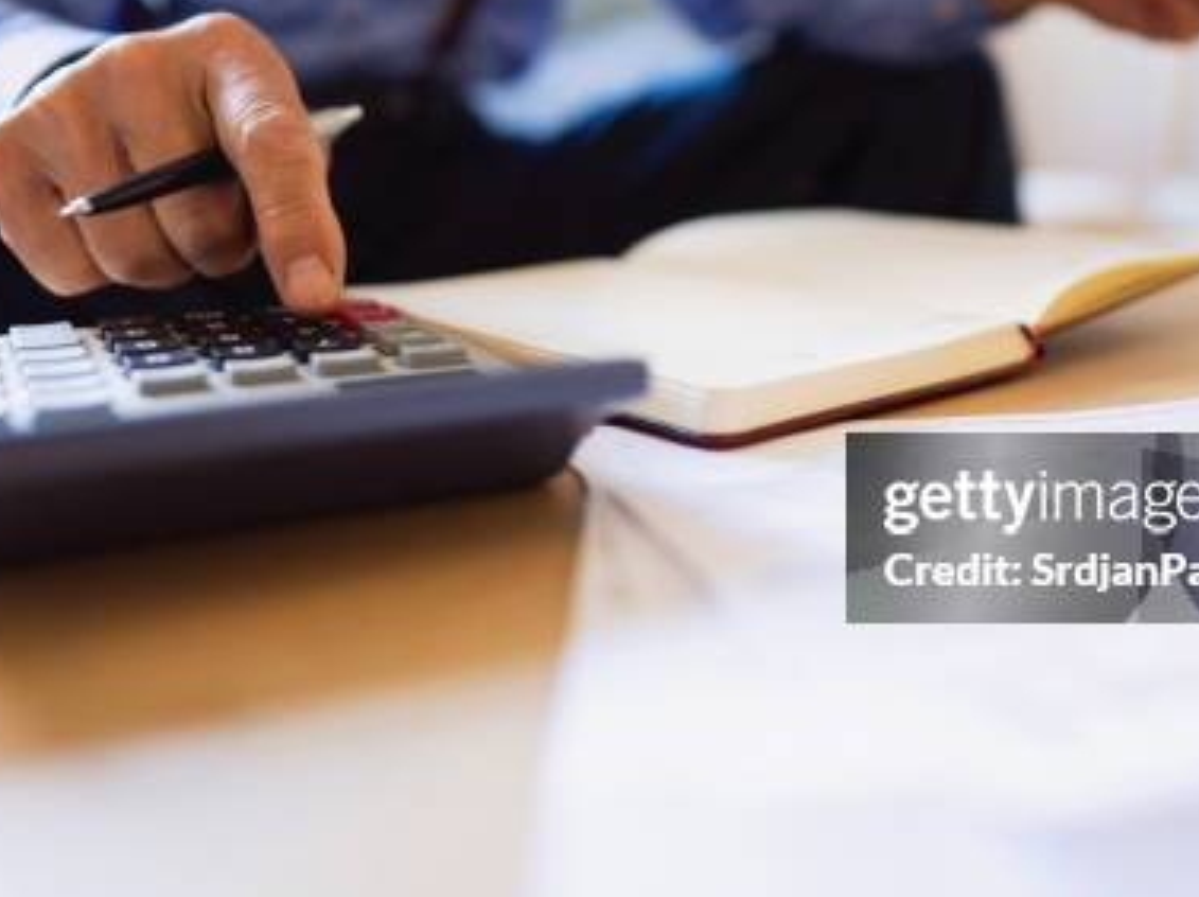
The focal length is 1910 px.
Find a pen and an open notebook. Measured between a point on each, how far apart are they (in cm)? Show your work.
Pen: pixel (195, 170), depth ≈ 50.6 cm
Open notebook: pixel (799, 313), depth ≈ 57.1 cm
Difference across the image ≈ 16.9 cm
Depth difference = 57.1 − 50.6 = 6.5 cm
Straight-line distance = √(difference across the image² + depth difference²) = √(16.9² + 6.5²) = 18.1 cm
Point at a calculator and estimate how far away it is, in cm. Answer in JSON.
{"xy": [198, 431], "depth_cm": 37.7}
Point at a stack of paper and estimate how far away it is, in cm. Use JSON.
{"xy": [799, 497], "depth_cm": 44.8}
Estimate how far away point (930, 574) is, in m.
0.40
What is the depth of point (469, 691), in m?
0.36
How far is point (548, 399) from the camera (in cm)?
40.2
